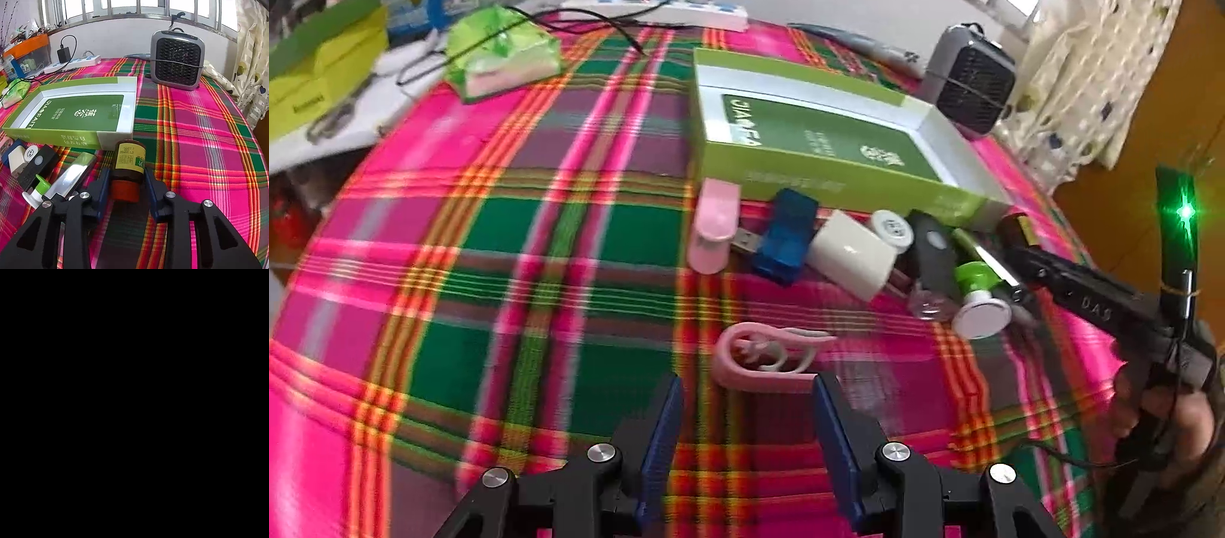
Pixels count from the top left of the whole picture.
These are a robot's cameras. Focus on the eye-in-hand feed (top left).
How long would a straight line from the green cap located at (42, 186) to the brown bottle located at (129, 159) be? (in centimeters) Around 9.3 cm
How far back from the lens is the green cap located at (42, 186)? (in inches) Around 3.7 in
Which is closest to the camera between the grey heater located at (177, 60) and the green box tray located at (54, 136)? The green box tray
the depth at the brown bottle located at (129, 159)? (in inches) Around 4.3 in
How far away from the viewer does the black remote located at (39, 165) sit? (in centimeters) Around 11.3 cm
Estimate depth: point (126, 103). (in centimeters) Around 22.0 cm
